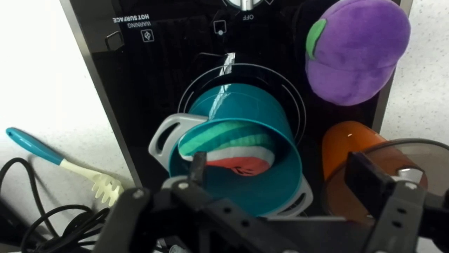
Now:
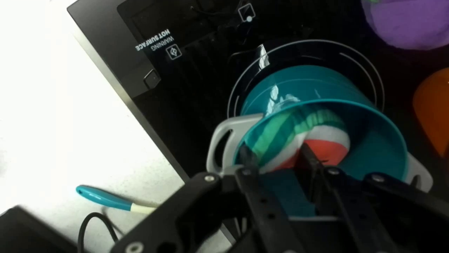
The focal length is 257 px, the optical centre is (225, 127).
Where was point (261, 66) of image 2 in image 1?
[222, 73]
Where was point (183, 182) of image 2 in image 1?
[120, 152]
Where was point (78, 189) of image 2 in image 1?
[9, 130]
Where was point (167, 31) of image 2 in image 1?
[147, 16]
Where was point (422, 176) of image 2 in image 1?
[307, 194]
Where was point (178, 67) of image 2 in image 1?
[147, 47]
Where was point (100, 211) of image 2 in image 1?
[26, 157]
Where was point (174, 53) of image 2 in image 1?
[148, 37]
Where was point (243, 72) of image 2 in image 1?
[205, 73]
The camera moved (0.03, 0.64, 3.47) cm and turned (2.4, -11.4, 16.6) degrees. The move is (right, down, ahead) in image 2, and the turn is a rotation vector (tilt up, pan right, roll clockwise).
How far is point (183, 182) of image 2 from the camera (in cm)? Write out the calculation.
Match in image 1: (120, 152)
Lens distortion: small
Corrected for the turn = (120, 152) rotated by (-2.4, 11.4, -16.6) degrees = (187, 182)
Disparity in x = 187 − 183 = 4 px, too small to triangulate
Depth ≈ 31.0 cm
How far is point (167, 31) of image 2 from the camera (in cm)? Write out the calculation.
Match in image 1: (147, 16)
Lens distortion: small
Corrected for the turn = (147, 16) rotated by (-2.4, 11.4, -16.6) degrees = (176, 51)
Disparity in y = 51 − 31 = 20 px
Pixels from centre = 51 − 127 = -76 px
Depth = (focal length × move down − pixels from centre × move ahead) ÷ disparity = (257 × 0.64 − (-76) × 3.47) ÷ 20 = (164.48 − (-263.72)) ÷ 20 = 428.2 ÷ 20 = 21.4 cm
